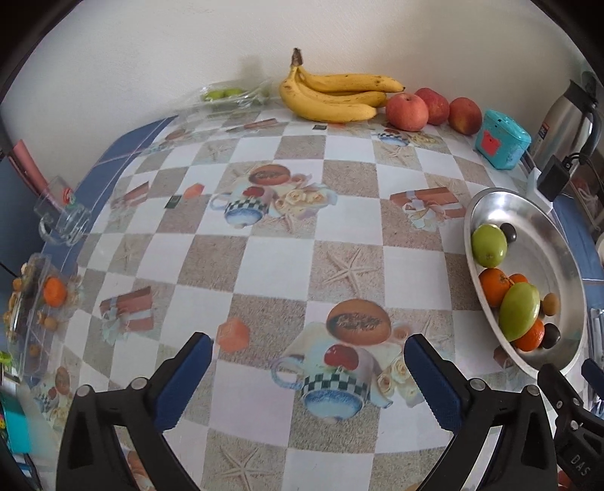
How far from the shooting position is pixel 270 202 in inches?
9.61

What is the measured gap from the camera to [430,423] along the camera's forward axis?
13.2 cm

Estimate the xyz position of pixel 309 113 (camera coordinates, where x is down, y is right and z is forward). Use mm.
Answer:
(-242, 5, 310)

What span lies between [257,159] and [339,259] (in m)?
0.18

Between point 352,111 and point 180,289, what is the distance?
1.110ft

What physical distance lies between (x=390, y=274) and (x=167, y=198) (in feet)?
0.95

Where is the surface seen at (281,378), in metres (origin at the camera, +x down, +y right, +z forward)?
(0.085, -0.019, 0.160)

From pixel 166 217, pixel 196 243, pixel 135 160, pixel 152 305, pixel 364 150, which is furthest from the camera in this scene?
pixel 135 160

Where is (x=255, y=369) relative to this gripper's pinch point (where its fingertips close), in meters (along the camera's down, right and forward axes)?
(0.046, -0.039, 0.033)

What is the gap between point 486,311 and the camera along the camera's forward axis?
0.458 feet

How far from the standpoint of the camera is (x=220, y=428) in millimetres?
141

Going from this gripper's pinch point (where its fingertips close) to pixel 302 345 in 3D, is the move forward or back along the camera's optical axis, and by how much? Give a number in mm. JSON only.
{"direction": "forward", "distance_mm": 42}

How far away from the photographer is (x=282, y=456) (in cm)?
13.0

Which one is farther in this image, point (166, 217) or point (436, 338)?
point (166, 217)

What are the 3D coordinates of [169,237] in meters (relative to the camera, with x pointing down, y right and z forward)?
(-0.032, -0.157, 0.234)

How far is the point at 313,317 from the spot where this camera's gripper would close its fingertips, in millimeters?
53

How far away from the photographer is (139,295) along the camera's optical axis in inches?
7.90

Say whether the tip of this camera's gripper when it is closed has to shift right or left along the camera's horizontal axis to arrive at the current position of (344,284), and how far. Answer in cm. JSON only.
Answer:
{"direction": "right", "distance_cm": 3.3}

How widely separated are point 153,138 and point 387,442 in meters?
0.64

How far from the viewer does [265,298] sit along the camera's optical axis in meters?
0.19

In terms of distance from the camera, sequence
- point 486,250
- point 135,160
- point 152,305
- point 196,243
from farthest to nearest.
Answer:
point 135,160, point 196,243, point 152,305, point 486,250

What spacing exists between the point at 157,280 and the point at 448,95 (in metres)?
0.60

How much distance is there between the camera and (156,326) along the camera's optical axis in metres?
0.18

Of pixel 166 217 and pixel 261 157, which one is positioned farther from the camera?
pixel 261 157

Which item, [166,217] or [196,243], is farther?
[166,217]

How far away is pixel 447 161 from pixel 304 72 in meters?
0.28

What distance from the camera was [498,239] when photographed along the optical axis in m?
0.15
